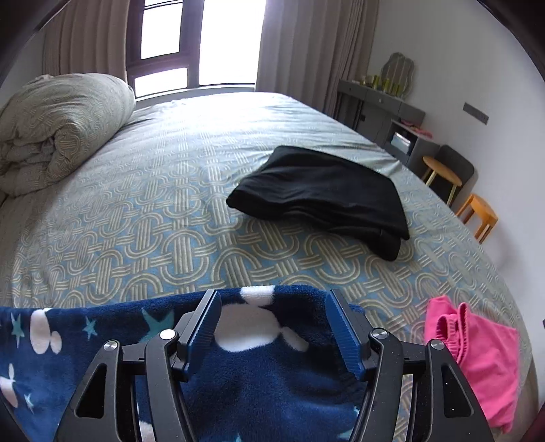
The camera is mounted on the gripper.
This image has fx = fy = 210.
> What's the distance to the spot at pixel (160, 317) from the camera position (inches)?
Roughly 6.6 in from the viewpoint.
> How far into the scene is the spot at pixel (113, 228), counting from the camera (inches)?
I'd estimate 10.9 in.
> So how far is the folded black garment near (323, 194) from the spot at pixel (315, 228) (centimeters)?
Straight line: 5.9 cm.
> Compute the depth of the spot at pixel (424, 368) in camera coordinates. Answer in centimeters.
I'd say 5.3 cm.
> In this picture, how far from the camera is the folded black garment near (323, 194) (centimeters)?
It's 31.9 cm away.
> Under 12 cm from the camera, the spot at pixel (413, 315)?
No
